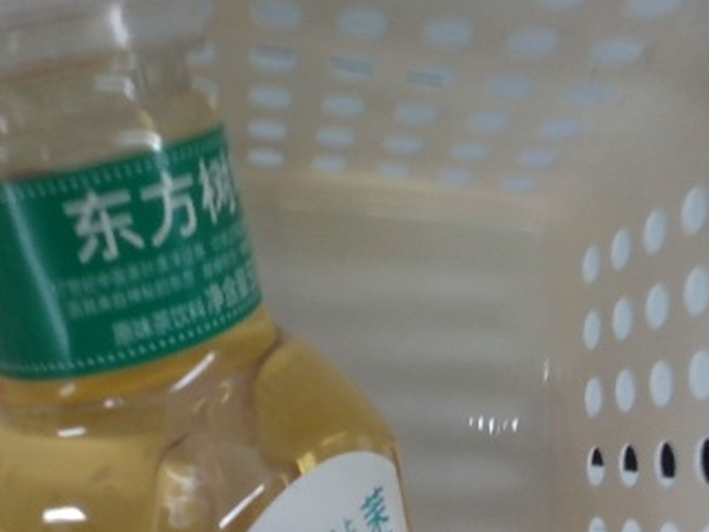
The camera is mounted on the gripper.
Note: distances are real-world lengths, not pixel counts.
* **range the spot at <291, 264> to the spot at <151, 295>:** 0.116 m.
* **depth to the spot at <291, 264>:** 0.250 m.
* **the spot at <136, 247> compared to the spot at <317, 218>, nearer:** The spot at <136, 247>.
* **the spot at <151, 295> camera depth:** 0.135 m.
* **nearest pick (the spot at <269, 433>, the spot at <614, 253>):** The spot at <269, 433>.
* **the spot at <508, 473> distance from lens:** 0.251 m.
